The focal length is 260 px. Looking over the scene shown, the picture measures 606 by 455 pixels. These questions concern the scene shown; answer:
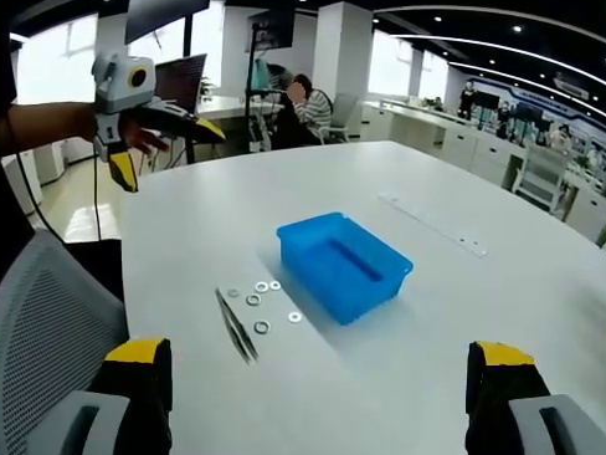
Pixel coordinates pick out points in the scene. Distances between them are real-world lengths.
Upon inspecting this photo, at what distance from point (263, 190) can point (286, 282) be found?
314 mm

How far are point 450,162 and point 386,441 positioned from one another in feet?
9.24

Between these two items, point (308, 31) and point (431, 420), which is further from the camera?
point (308, 31)

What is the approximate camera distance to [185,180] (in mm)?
659

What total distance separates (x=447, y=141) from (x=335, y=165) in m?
2.23

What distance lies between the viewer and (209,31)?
323.5 centimetres

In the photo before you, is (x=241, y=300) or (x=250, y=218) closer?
(x=241, y=300)

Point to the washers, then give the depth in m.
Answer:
(255, 297), 0.334 m

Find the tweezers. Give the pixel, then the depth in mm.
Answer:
(237, 322), 295 mm

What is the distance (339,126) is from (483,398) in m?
2.70

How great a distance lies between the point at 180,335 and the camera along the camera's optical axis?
0.27 m

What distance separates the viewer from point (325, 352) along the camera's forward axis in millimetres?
268

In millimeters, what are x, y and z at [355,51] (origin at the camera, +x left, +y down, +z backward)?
(-848, -3014, -3696)

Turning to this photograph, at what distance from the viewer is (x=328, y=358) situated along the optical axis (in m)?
0.26

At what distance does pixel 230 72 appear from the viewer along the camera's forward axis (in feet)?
12.46

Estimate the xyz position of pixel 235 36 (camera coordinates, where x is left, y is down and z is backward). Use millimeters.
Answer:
(1211, -3212, -3483)

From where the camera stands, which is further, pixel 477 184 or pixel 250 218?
pixel 477 184

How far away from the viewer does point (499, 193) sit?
767 mm

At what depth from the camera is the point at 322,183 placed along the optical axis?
67.9 centimetres
